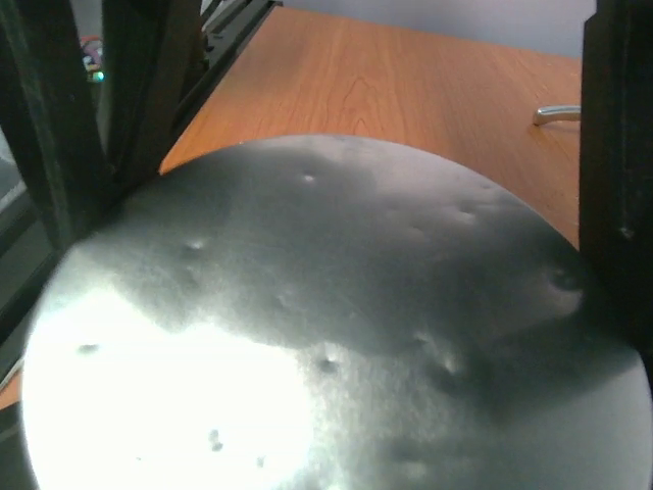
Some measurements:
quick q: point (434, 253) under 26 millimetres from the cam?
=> no
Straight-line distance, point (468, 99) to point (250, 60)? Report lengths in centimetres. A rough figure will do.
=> 21 centimetres
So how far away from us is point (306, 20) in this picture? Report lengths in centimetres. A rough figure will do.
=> 49 centimetres
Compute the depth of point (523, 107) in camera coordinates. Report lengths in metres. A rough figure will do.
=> 0.38 metres
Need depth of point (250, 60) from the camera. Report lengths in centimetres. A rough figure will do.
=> 38 centimetres
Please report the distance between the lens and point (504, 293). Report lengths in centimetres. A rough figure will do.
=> 6 centimetres
